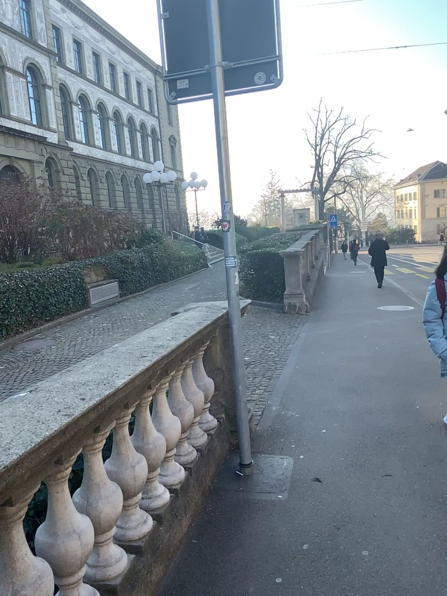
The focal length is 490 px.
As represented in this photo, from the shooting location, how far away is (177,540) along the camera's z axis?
8.08 ft

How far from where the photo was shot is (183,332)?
8.66 feet

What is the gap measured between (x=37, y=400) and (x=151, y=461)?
40.7 inches

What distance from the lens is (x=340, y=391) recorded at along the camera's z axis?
195 inches

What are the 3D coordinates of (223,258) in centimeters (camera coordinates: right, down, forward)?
(1, -20, 305)

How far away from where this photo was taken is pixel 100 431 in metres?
1.71

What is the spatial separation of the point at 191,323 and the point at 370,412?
2307 millimetres

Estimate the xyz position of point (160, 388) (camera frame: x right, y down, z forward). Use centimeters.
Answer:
(-31, 50, 251)

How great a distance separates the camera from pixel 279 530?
8.65 ft

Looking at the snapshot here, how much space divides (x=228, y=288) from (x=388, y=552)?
5.50 feet

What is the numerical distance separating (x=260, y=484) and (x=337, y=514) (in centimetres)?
54

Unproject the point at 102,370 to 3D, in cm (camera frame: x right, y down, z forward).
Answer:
(-46, 30, 190)

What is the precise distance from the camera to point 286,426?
412 centimetres

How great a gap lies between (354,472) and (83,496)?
6.61ft

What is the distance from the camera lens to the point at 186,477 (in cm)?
287

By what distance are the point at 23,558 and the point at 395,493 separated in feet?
7.49

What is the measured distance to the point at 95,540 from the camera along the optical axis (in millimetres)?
1914

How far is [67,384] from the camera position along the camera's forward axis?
1739mm
